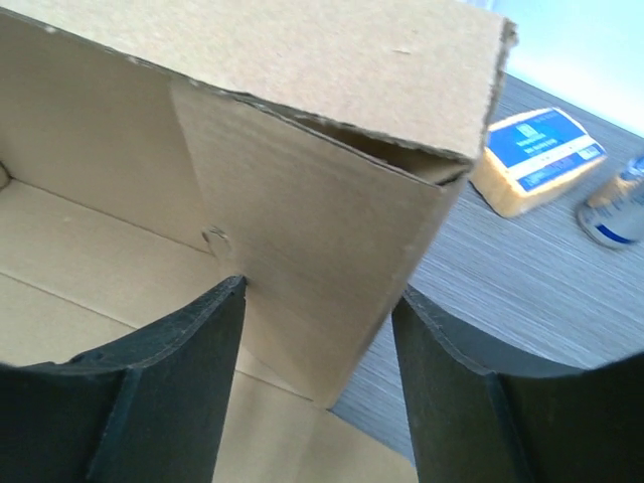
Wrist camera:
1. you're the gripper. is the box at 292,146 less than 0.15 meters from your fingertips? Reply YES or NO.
YES
